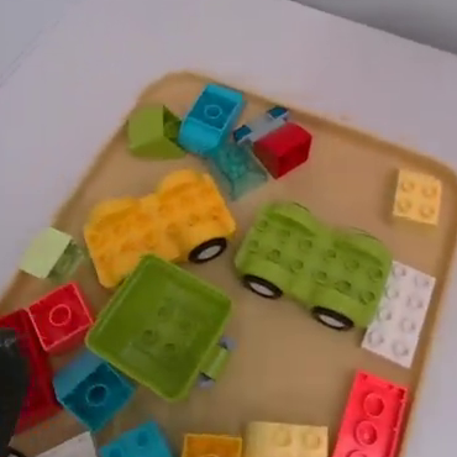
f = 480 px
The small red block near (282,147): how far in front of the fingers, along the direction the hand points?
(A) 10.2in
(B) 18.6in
A
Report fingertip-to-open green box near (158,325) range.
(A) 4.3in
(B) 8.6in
B
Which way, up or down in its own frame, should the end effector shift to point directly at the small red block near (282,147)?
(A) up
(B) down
B
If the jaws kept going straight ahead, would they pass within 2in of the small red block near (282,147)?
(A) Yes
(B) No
B
